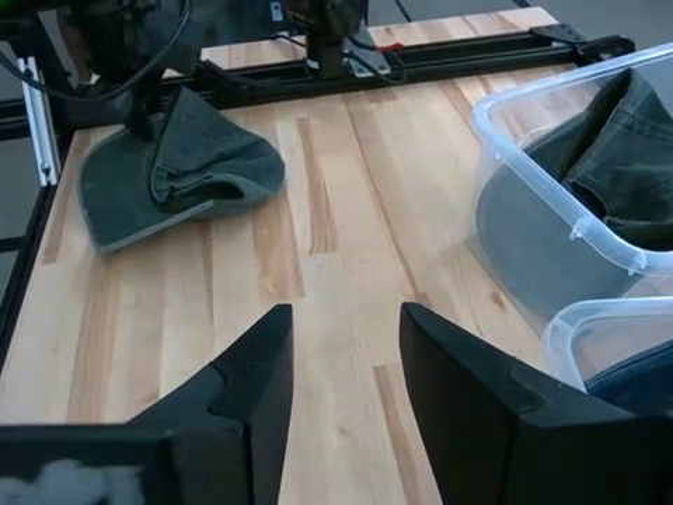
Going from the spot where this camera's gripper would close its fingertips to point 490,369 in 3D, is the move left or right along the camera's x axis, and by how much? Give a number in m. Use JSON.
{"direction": "right", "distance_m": 0.020}

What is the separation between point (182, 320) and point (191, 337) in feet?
0.071

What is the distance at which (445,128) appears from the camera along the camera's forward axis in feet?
1.966

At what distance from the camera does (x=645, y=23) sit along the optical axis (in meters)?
2.653

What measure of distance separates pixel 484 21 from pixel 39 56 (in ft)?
2.214

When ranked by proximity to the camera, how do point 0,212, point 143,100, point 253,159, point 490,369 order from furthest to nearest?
point 0,212, point 253,159, point 143,100, point 490,369

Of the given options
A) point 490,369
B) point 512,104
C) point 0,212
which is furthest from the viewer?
point 0,212

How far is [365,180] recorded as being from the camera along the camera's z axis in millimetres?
539

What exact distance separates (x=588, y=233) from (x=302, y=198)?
12.12 inches

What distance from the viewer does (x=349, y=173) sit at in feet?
1.795

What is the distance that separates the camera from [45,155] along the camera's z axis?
54.7 centimetres

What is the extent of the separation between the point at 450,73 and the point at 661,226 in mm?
375

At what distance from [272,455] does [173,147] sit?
19.93 inches

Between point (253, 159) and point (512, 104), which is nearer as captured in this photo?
point (512, 104)

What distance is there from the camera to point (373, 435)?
0.354m

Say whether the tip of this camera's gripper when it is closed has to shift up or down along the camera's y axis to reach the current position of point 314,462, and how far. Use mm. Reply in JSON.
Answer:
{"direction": "down", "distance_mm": 139}

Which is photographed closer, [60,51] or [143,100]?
[143,100]

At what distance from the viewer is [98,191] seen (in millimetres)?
492

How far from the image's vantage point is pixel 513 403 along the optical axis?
0.214 feet

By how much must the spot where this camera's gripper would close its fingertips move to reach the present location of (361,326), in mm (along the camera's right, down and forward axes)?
(17, 48, 305)

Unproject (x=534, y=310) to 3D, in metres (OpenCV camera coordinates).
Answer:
(0.177, 0.052, 0.418)

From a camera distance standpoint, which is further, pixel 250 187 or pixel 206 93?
pixel 206 93

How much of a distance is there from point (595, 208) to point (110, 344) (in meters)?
0.468

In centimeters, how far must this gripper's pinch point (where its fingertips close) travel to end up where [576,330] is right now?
18.2

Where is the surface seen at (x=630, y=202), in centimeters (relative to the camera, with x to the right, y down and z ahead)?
(27.1, -4.6, 43.3)

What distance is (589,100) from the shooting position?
41.1cm

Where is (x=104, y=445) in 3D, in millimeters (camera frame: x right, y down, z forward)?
(-18, 15, 34)
